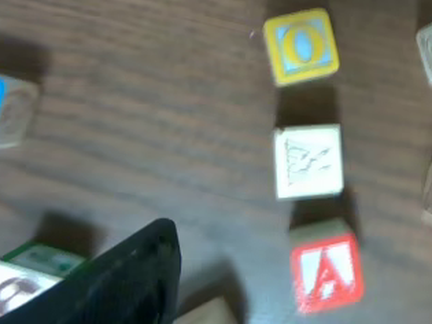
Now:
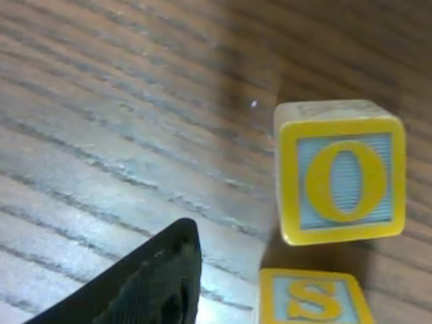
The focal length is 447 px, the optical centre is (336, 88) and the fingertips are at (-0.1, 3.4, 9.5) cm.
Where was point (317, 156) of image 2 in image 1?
[286, 34]
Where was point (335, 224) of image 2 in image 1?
[302, 67]
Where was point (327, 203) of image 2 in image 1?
[295, 56]
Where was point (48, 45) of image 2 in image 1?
[139, 23]
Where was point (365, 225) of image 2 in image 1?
[317, 66]
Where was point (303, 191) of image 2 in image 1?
[283, 52]
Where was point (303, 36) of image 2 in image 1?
out of view
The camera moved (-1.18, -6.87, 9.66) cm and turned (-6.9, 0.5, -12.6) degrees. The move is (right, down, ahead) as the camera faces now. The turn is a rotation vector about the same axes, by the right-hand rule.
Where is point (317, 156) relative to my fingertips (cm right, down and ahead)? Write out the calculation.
Same point in image 1: (286, 34)
Lens distortion: small
With the camera's turn undone = (286, 34) rotated by (6.9, -0.5, 12.6) degrees = (300, -32)
Shift in y = -32 - 156 = -188 px
Pixels from centre = -32 - 88 = -120 px
Depth = (focal length * move down - pixels from centre * move ahead) / shift = (447 * (-6.87) - (-120) * 9.66) / (-188) = (-3070.89 - (-1159.2)) / (-188) = -1911.69 / (-188) = 10.2 cm
Right of the camera = (x - centre x) * depth / focal length = (317 - 336) * 10.2 / 447 = -0.4 cm
Down from the camera = (y - centre y) * depth / focal length = (156 - 88) * 10.2 / 447 = 1.6 cm
Offset = (right, down, depth) - fingertips = (-0.4, 1.6, 10.2) - (-0.1, 3.4, 9.5) = (-0.3, -1.8, 0.7) cm
Would the fingertips close on that exact spot? maybe
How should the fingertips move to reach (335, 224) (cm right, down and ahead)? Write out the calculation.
Same point in image 1: (302, 67)
Lens distortion: small
With the camera's turn undone = (302, 67) rotated by (6.9, -0.5, 12.6) degrees = (309, 5)
Shift in y = 5 - 224 = -219 px
Pixels from centre = 5 - 88 = -83 px
Depth = (focal length * move down - pixels from centre * move ahead) / shift = (447 * (-6.87) - (-83) * 9.66) / (-219) = (-3070.89 - (-801.78)) / (-219) = -2269.11 / (-219) = 10.4 cm
Right of the camera = (x - centre x) * depth / focal length = (335 - 336) * 10.4 / 447 = 0.0 cm
Down from the camera = (y - centre y) * depth / focal length = (224 - 88) * 10.4 / 447 = 3.2 cm
Offset = (right, down, depth) - fingertips = (0.0, 3.2, 10.4) - (-0.1, 3.4, 9.5) = (0.1, -0.2, 0.9) cm
Would the fingertips close on that exact spot? maybe
